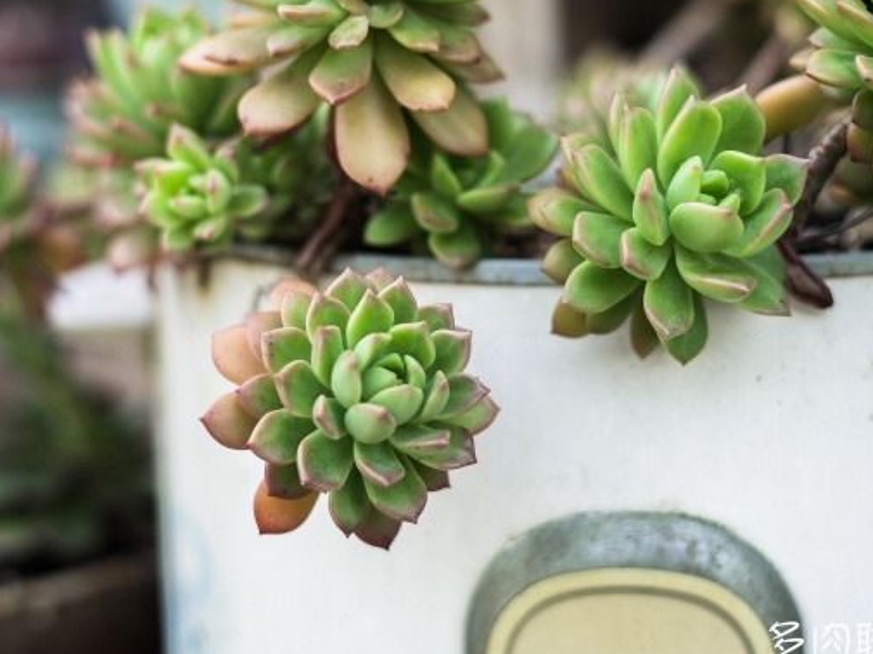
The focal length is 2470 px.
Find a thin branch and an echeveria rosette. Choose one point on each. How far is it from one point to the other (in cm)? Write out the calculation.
Thin branch: at (820, 172), depth ~ 51.1 cm
Echeveria rosette: at (362, 2), depth ~ 49.9 cm
Gap in the image plane ~ 10.0 cm
Depth gap = 51.1 - 49.9 = 1.2 cm
Total distance = sqrt(gap in the image plane**2 + depth gap**2) = sqrt(10.0**2 + 1.2**2) = 10.1 cm
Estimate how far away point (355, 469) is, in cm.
48.3
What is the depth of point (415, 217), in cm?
52.3
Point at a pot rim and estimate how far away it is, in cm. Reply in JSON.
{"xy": [818, 265], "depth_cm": 50.1}
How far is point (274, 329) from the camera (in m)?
0.48
